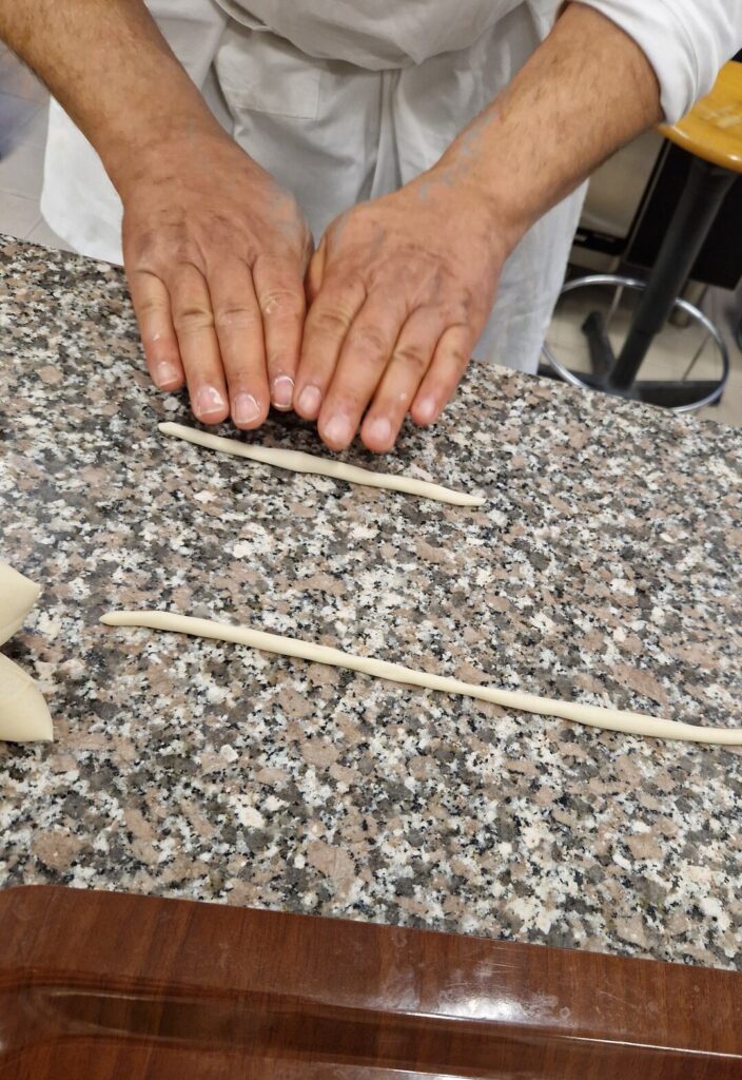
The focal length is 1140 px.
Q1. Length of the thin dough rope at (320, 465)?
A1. It's 21 centimeters long.

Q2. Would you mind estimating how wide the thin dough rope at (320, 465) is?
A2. 1 centimeter

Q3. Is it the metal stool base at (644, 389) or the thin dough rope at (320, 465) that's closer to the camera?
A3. The thin dough rope is closest.

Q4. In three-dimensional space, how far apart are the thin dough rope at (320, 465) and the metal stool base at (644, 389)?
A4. 130 centimeters or so.

